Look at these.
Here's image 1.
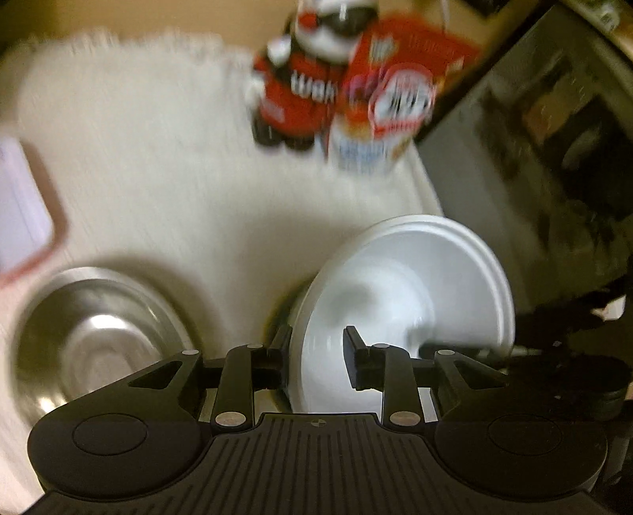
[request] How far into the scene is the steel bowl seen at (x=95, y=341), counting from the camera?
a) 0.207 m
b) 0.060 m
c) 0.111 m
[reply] a) 0.207 m
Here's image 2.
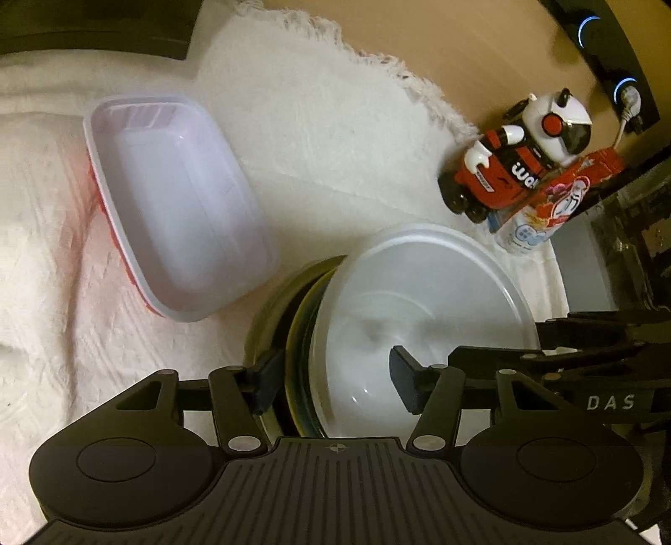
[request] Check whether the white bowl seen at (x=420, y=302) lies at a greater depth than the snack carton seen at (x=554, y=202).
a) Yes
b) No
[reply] b) No
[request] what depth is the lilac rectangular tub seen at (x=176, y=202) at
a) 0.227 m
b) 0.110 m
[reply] a) 0.227 m
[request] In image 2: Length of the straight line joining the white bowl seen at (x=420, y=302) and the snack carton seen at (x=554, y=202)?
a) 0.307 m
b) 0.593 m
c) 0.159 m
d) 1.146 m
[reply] a) 0.307 m
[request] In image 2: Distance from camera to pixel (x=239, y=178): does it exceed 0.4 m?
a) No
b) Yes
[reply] a) No
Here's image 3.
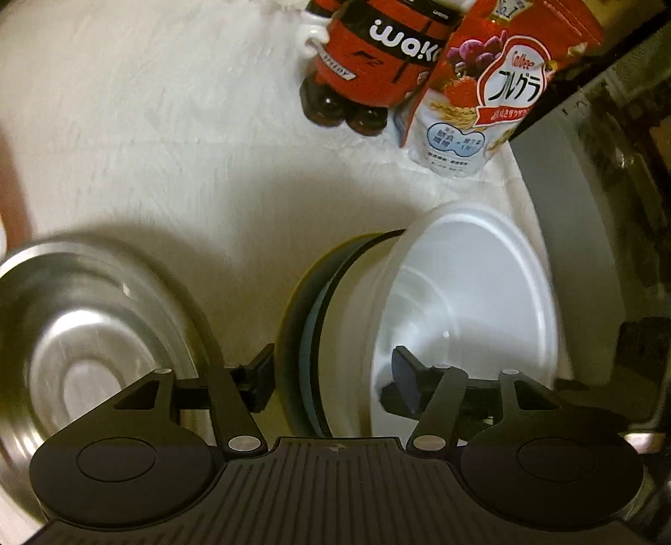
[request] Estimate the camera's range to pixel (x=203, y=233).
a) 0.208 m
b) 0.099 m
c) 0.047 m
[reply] a) 0.208 m
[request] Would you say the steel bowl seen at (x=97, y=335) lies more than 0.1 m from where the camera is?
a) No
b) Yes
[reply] b) Yes
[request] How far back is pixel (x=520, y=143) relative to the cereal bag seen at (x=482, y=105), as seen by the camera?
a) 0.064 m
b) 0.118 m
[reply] b) 0.118 m
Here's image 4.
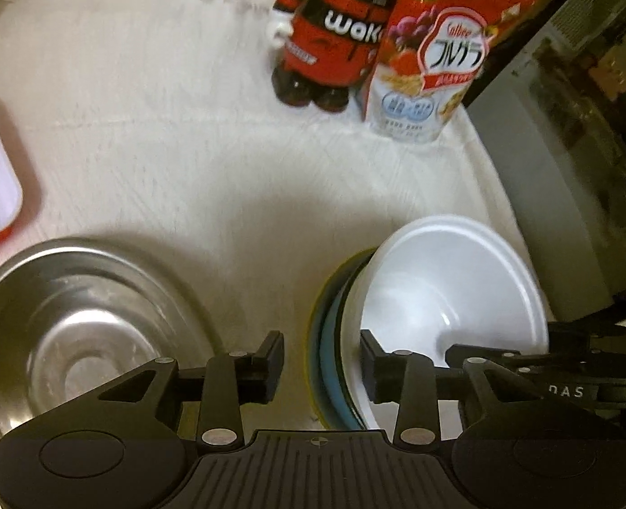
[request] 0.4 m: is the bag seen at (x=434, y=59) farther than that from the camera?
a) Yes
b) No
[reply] b) No
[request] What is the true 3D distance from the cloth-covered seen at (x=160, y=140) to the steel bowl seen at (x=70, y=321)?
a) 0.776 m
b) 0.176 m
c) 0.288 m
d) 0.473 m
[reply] b) 0.176 m
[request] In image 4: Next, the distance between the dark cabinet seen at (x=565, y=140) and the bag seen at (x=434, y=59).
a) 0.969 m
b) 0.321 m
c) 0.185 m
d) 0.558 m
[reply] c) 0.185 m
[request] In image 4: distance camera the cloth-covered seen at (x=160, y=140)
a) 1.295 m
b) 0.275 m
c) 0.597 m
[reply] b) 0.275 m
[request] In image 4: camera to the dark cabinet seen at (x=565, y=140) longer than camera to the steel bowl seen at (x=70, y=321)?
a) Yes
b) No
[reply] a) Yes
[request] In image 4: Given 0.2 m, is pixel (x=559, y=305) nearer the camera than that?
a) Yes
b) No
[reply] b) No
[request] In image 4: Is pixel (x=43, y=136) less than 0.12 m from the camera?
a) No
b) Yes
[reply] a) No
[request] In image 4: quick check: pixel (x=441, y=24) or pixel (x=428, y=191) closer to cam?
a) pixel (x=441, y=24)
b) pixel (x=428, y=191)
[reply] a) pixel (x=441, y=24)
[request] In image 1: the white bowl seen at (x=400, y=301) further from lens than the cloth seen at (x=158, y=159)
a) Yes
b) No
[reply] b) No
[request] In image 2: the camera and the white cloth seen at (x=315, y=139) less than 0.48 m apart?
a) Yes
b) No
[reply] a) Yes
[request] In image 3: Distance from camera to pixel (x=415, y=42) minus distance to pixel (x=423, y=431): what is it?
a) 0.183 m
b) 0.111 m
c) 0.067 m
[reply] b) 0.111 m
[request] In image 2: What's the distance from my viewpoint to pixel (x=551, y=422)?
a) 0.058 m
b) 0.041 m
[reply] a) 0.058 m
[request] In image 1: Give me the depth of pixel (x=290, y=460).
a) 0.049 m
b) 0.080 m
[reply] a) 0.049 m
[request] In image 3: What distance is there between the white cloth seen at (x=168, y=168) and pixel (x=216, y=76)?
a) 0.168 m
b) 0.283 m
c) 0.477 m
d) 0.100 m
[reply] d) 0.100 m
